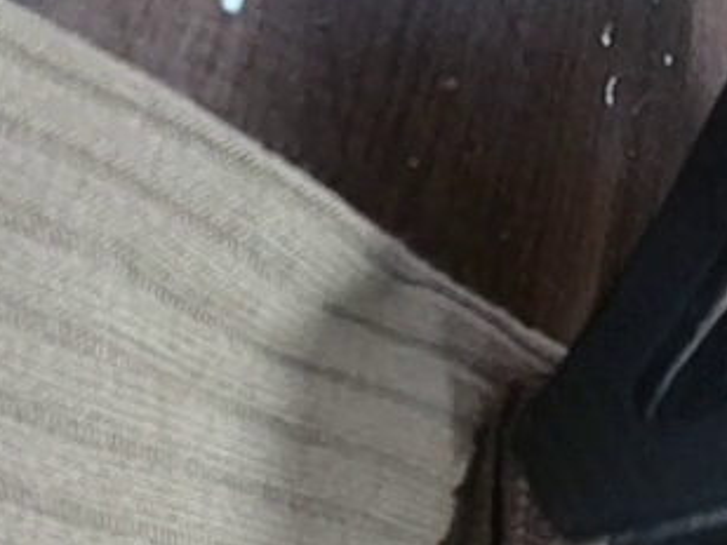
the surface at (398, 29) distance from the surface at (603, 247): 0.049 m.
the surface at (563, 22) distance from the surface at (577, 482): 0.072 m.
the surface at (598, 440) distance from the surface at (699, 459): 0.012 m.
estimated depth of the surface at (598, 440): 0.079 m.
